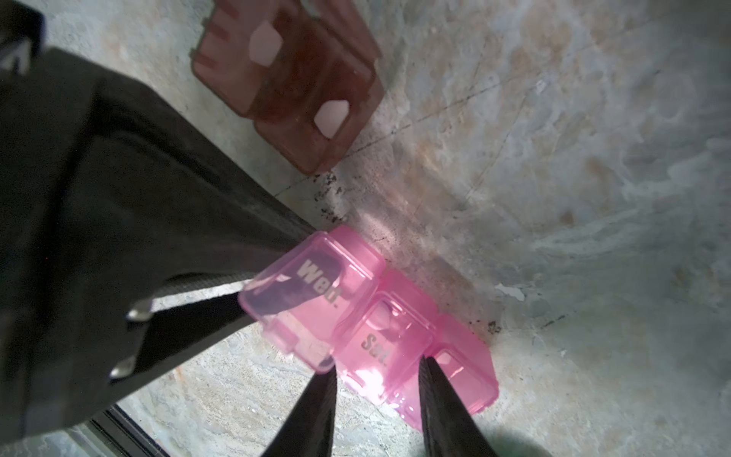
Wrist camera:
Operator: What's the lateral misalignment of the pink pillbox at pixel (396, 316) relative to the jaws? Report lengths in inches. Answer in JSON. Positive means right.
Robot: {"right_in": 0.4}
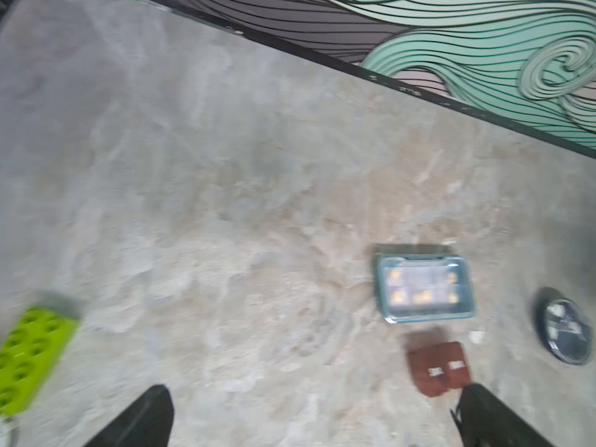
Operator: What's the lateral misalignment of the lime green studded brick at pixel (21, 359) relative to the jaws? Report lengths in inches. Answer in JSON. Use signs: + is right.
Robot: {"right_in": -8.6}
